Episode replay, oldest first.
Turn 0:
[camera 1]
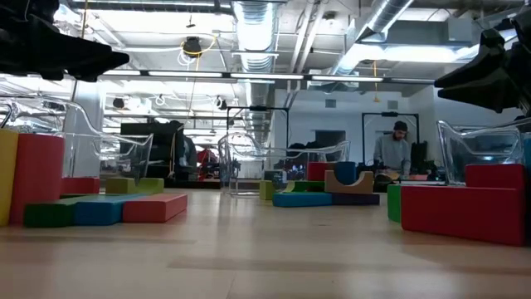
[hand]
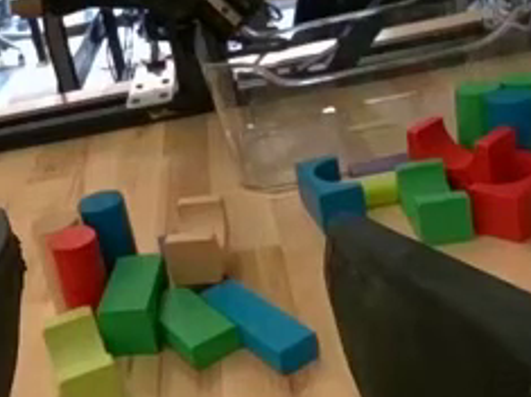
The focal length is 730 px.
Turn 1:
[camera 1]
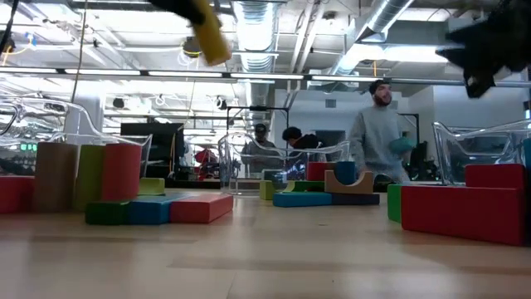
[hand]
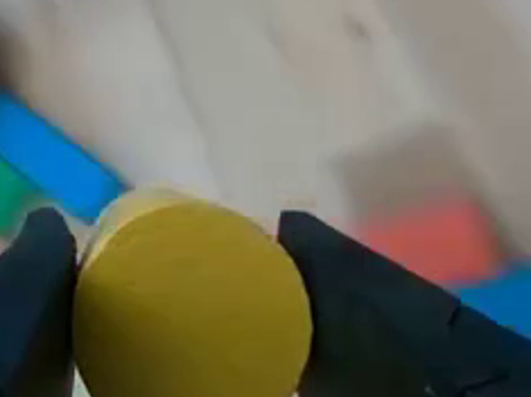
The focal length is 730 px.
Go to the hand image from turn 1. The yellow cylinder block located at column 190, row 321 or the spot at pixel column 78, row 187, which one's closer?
yellow cylinder block located at column 190, row 321

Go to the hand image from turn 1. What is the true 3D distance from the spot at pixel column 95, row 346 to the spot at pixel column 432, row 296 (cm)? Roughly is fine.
4

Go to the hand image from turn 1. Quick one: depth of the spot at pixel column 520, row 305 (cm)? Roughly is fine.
27

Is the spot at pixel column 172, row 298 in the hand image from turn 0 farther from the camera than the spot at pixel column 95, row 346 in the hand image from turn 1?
yes

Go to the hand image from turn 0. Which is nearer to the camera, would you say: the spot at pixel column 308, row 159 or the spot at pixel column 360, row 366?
spot at pixel column 360, row 366

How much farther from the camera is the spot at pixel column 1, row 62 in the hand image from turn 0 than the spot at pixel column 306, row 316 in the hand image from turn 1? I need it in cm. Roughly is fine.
384

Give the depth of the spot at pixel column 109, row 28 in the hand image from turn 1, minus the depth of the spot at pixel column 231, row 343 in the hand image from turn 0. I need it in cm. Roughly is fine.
-7

